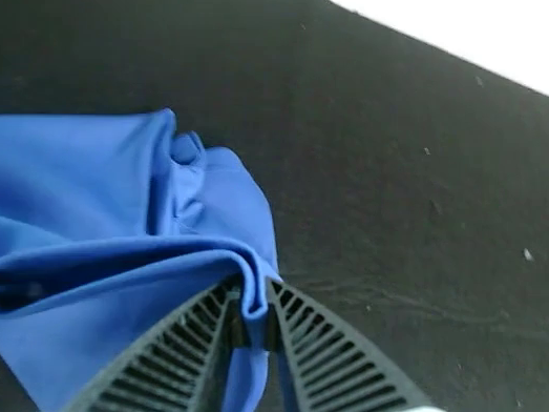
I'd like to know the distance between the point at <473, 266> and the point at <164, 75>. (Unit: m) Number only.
0.304

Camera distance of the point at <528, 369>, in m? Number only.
0.388

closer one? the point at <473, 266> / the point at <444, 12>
point at <473, 266>

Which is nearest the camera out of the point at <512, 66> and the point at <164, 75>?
point at <164, 75>

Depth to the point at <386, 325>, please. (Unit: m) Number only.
0.360

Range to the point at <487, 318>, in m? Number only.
0.394

